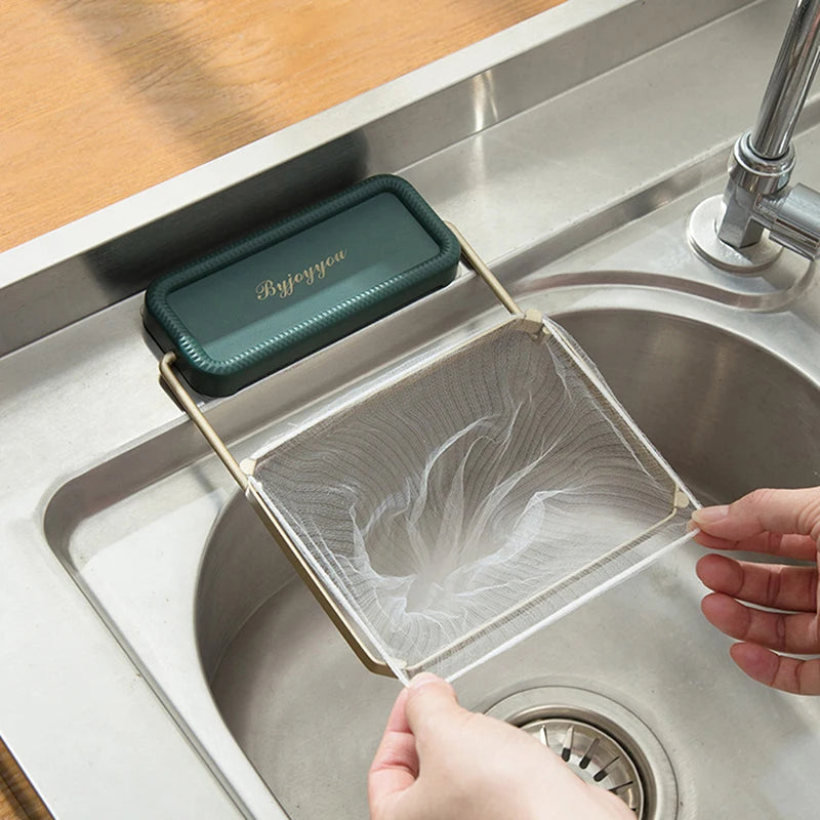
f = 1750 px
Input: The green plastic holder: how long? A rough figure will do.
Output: 15 centimeters.
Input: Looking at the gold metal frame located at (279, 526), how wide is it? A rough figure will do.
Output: 17 centimeters.
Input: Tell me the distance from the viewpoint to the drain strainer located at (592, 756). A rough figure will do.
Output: 91 centimeters.
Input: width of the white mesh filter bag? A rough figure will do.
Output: 18 centimeters.
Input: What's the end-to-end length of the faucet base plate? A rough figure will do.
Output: 5 centimeters.
